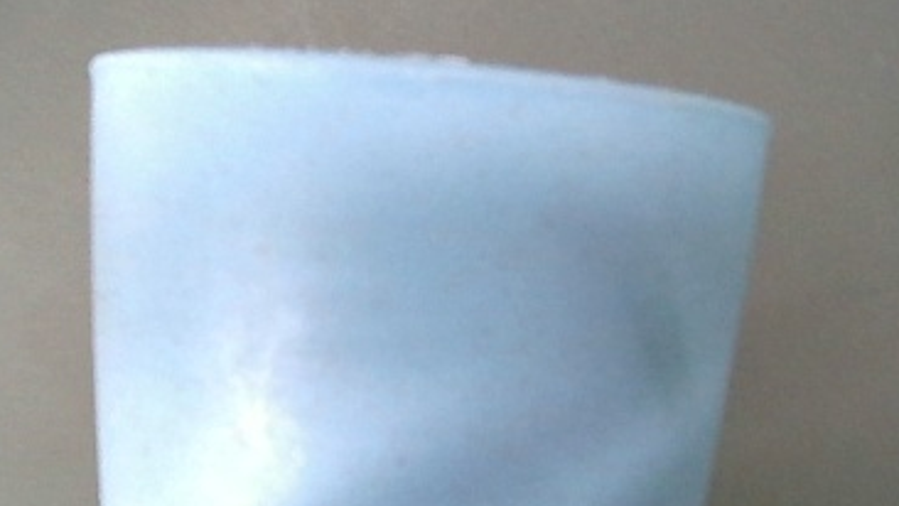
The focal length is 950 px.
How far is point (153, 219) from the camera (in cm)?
8.7
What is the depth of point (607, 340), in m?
0.09
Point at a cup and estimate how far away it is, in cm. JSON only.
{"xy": [418, 300], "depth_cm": 8.1}
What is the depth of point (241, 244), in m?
0.08
